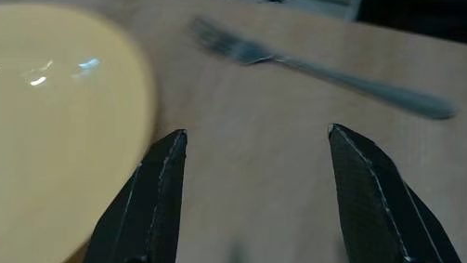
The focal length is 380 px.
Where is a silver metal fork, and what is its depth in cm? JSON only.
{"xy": [317, 70], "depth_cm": 24.7}
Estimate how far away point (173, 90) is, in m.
0.237
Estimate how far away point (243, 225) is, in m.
0.179
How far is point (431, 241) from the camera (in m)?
0.069
